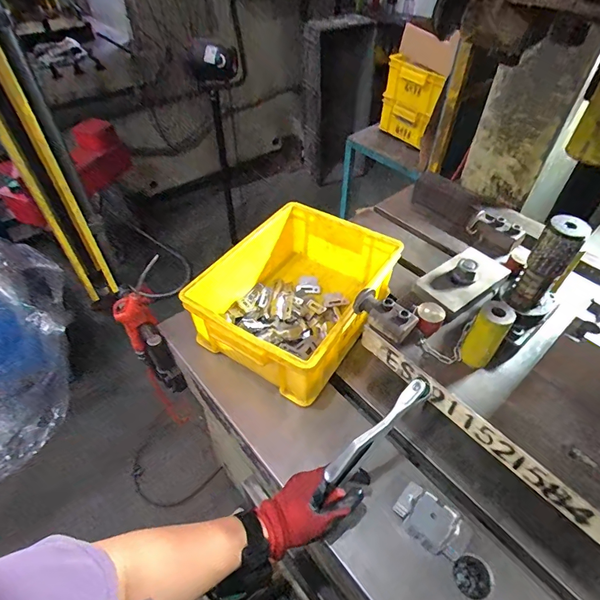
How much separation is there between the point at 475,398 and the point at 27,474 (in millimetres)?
1810

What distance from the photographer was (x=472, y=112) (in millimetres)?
1101

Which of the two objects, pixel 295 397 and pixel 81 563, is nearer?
pixel 81 563

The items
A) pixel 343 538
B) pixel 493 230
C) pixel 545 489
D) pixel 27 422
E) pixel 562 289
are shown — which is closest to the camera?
pixel 545 489

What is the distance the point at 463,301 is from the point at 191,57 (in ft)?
7.091

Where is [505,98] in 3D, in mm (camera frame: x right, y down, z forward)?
(439, -432, 829)

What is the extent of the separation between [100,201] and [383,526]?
2.217 metres

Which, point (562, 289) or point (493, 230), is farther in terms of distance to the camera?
point (493, 230)

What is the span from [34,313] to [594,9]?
1646mm

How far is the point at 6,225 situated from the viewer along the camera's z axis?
2.357 metres

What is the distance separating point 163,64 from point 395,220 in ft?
5.657

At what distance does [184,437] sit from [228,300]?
97.0 centimetres

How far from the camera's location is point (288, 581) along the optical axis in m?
0.595

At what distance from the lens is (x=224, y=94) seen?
1.971 metres

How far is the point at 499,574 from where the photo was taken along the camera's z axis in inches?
19.03

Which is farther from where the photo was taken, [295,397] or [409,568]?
[295,397]

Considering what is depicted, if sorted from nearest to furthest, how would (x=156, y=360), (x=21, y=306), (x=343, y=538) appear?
(x=343, y=538) < (x=156, y=360) < (x=21, y=306)

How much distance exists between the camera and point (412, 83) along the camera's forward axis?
4.400 ft

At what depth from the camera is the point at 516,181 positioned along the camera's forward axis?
0.899 m

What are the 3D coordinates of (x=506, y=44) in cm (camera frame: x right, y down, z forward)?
(17.0, -21.0, 31.9)

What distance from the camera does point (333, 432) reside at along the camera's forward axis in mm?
599

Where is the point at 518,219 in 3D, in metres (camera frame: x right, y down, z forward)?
(0.499, -0.183, 0.883)

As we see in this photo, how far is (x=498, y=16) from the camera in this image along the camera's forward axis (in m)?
0.315
